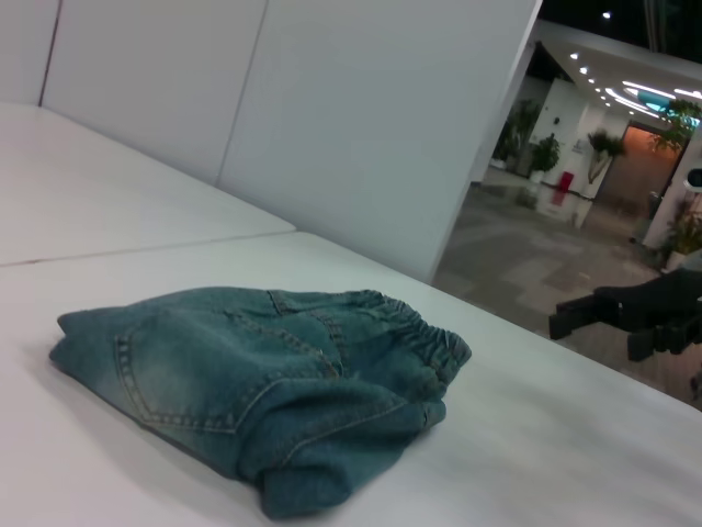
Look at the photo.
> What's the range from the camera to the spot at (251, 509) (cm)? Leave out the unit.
35.6
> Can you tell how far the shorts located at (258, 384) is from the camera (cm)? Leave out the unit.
37.8
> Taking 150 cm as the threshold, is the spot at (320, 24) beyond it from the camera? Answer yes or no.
no
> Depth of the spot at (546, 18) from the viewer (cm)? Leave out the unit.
475.8
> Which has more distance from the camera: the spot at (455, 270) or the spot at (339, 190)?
spot at (455, 270)
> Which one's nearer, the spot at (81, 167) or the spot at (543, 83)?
spot at (81, 167)
